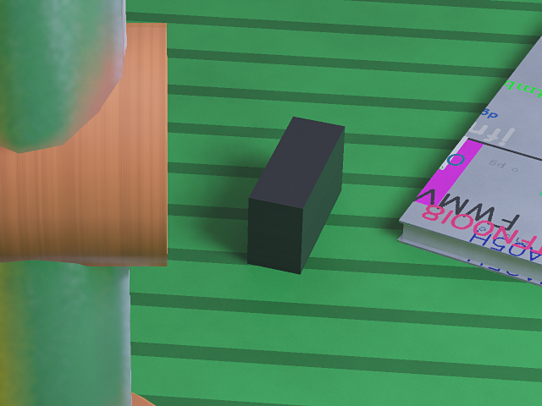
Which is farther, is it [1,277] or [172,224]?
[172,224]

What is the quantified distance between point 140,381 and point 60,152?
22.1 cm

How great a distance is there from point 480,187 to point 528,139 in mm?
44

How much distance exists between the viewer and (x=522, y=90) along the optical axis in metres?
1.003

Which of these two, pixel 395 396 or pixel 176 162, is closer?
pixel 395 396

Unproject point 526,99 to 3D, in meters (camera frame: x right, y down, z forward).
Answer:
(0.115, -0.047, 0.996)

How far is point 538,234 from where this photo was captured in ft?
2.997

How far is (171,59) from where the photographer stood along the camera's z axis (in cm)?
103.8

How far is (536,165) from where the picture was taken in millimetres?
954

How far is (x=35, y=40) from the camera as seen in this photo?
0.616 m

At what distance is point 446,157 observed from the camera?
977 mm

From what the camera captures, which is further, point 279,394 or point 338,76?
point 338,76

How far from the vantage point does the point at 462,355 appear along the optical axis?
86.7 cm

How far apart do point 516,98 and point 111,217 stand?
1.253 feet

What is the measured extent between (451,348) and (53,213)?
0.263m

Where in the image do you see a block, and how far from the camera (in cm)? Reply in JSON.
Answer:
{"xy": [295, 195], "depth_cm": 89.4}

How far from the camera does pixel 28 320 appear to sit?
687mm

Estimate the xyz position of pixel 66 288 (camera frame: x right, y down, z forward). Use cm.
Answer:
(-6.3, 2.6, 68.2)
